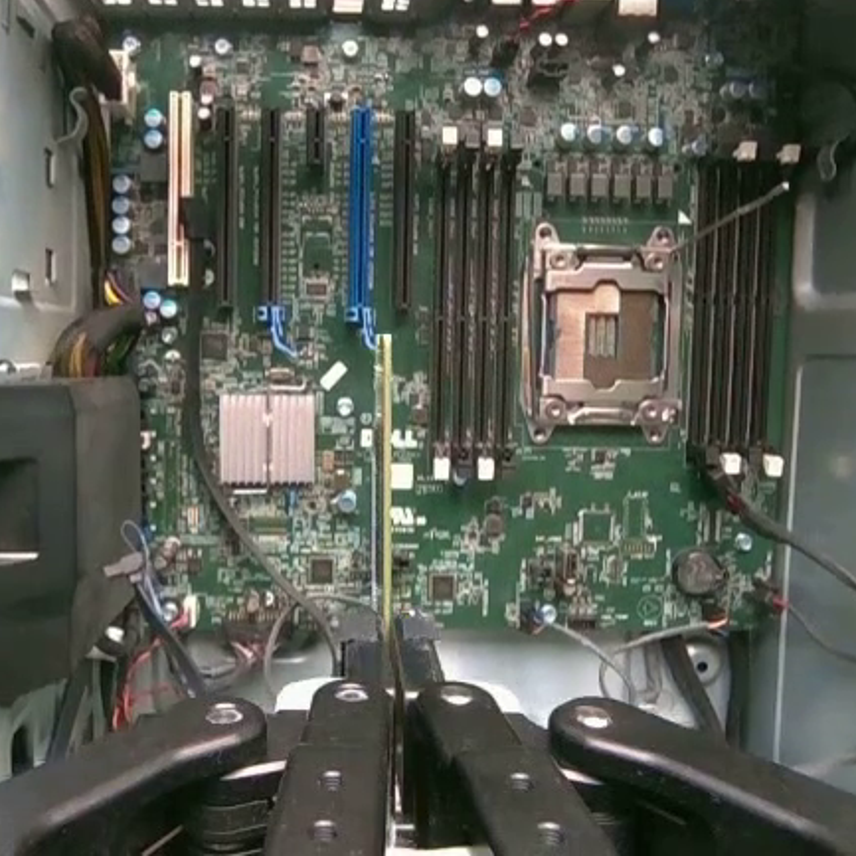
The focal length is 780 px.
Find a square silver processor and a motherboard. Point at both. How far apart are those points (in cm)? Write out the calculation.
Square silver processor: pixel (265, 429), depth ≈ 36.3 cm
Motherboard: pixel (469, 198), depth ≈ 36.2 cm
Gap across the image ≈ 14.3 cm
Depth gap = 36.3 - 36.2 = 0.1 cm
Straight-line distance = √(gap across the image² + depth gap²) = √(14.3² + 0.1²) = 14.3 cm
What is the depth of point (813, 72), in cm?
35.6
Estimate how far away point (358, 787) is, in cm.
8.3
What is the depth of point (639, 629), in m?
0.380
